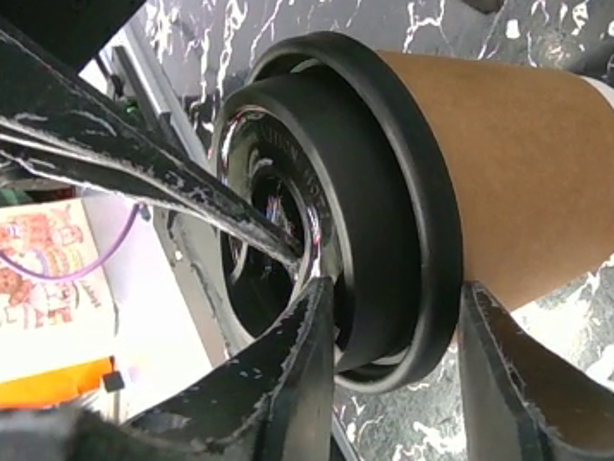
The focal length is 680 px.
Would you say the surface at (160, 265) is behind the surface at (308, 208), depth-wise, from the camera's view?
Answer: Yes
Going by depth from the camera, is the surface at (76, 162) the nearer one relative to the surface at (105, 219)?
Answer: Yes
Please report the distance between the lens and the surface at (341, 97).
Answer: 14.6 centimeters
